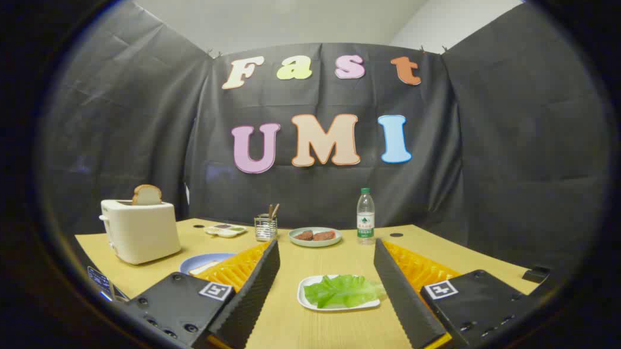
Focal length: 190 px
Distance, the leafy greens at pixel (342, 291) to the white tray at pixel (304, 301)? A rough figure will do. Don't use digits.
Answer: Eight centimetres
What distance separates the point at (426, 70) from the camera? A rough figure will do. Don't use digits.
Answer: Ninety-four centimetres
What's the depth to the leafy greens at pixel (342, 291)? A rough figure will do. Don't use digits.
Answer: Thirty centimetres
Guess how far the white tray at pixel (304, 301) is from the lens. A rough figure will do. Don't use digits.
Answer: Twenty-nine centimetres
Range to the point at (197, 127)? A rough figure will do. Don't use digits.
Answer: One hundred sixteen centimetres
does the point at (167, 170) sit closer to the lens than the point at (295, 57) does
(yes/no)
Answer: Yes
